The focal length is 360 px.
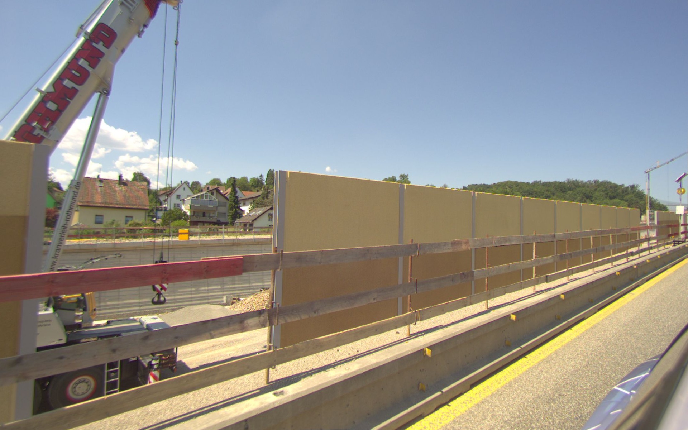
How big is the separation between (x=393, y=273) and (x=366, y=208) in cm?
249

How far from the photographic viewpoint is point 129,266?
25.8 meters

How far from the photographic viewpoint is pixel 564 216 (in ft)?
75.4

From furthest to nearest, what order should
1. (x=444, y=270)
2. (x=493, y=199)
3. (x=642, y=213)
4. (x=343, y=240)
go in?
1. (x=642, y=213)
2. (x=493, y=199)
3. (x=444, y=270)
4. (x=343, y=240)

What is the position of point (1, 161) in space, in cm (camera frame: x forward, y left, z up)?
(607, 577, 81)

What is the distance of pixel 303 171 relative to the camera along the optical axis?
397 inches

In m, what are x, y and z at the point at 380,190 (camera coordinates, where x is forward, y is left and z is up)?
(12.10, -1.40, 0.68)

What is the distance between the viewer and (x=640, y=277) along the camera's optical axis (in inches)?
313

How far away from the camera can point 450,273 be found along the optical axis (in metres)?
14.6

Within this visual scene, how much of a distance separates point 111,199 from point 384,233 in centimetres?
5575

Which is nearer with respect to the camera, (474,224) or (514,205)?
(474,224)

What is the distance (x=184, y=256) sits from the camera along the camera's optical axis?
28340mm

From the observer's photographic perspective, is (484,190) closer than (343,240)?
No

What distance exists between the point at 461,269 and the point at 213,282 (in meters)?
21.3

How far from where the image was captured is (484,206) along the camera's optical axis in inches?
651

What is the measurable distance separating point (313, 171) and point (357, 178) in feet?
5.88

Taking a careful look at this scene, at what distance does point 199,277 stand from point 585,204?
29.9 metres

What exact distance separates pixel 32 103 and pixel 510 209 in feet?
64.1

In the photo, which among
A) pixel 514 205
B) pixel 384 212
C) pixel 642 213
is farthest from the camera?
pixel 642 213

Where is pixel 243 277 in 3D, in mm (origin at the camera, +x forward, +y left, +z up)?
(31071, 8346, -5616)

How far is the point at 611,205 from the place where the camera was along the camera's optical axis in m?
30.1

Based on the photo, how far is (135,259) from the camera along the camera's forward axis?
26055 millimetres
